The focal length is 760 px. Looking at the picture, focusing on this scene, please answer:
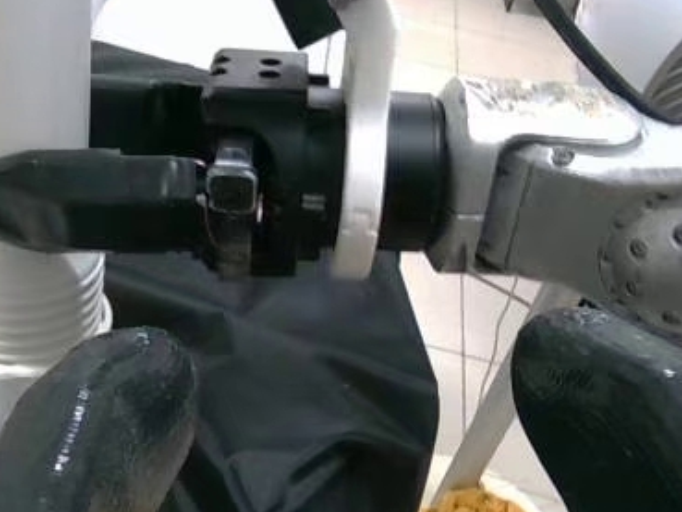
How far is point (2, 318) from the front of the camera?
0.695 ft

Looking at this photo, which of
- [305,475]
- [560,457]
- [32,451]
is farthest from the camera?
[305,475]

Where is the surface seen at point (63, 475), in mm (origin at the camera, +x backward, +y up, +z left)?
(-62, -19, 24)

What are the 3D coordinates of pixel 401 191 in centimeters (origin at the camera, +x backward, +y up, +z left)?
(-21.5, 1.8, -1.7)

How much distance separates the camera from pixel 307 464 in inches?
9.40

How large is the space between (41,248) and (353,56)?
9.6cm

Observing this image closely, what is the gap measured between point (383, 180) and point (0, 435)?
148 mm

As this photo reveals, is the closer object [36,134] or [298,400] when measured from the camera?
[36,134]

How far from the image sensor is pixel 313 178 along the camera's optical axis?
203mm

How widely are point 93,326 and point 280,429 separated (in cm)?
7.0

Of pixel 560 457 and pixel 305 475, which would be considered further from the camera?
pixel 305 475

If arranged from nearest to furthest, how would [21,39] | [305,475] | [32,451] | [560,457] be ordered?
1. [32,451]
2. [560,457]
3. [21,39]
4. [305,475]

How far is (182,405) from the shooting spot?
9.2 cm

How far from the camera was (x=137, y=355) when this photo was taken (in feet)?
0.281

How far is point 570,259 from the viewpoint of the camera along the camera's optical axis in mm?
218

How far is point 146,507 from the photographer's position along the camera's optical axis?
3.13 inches

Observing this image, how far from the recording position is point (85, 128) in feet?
0.666

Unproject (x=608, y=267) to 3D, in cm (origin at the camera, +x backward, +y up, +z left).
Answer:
(-21.2, -0.3, -7.4)

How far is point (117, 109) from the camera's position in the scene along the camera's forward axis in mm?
215

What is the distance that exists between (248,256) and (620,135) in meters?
0.106

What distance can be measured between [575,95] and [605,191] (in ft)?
0.118

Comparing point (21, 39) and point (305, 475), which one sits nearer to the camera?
point (21, 39)
